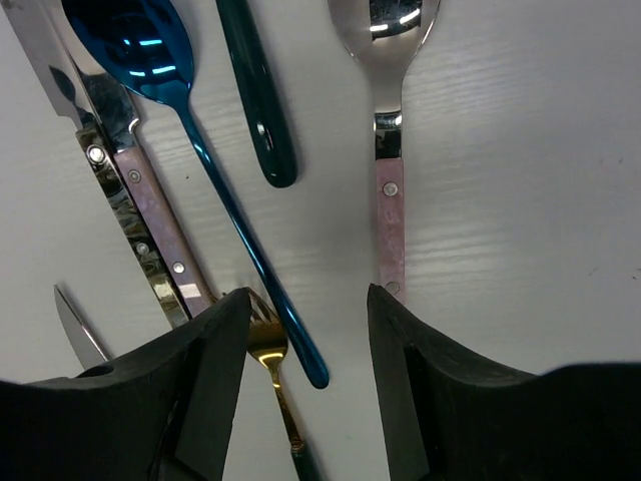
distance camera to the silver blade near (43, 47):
167 mm
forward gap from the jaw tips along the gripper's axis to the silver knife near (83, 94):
79 mm
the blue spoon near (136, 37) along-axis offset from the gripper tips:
80 mm
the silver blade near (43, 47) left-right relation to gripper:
left
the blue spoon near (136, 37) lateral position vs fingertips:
68 mm left
